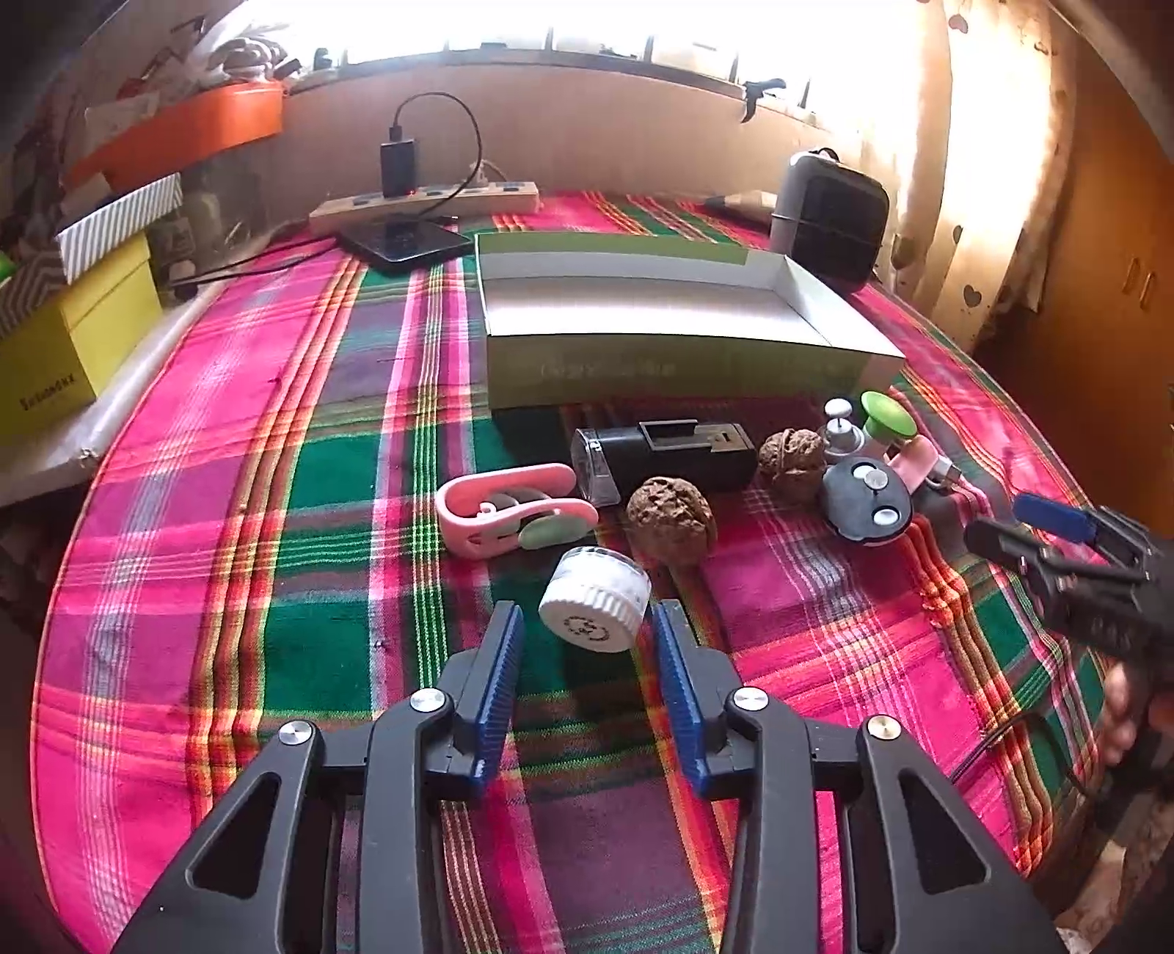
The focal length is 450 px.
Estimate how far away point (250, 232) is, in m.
0.372
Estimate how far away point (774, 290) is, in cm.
32.2
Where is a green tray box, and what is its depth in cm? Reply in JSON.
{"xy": [683, 368], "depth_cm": 19.0}
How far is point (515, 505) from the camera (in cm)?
14.2
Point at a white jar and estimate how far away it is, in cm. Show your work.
Pixel: (596, 610)
Edge pixels: (550, 580), (644, 618)
Size in pixels = √((644 - 550)² + (618 - 580)²) = 101 px
Real size ≈ 2.6 cm
Distance from the camera = focal length · real size / size in pixels = 450 · 2.6 / 101 = 11.6 cm
